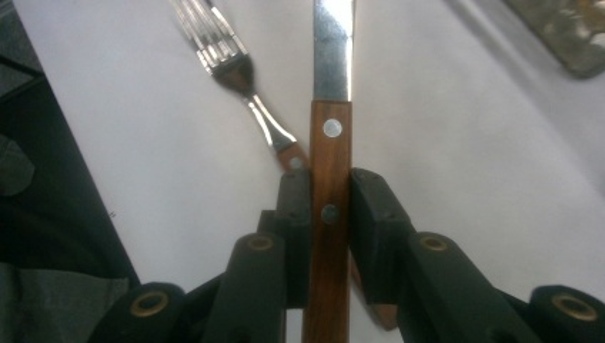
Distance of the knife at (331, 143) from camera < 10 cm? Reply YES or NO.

YES

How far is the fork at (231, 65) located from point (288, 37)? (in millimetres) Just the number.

37

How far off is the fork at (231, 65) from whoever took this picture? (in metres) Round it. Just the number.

0.18

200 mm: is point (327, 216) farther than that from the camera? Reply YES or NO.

NO

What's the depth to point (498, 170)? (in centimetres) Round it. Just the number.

16

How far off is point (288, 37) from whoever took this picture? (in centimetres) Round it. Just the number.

18

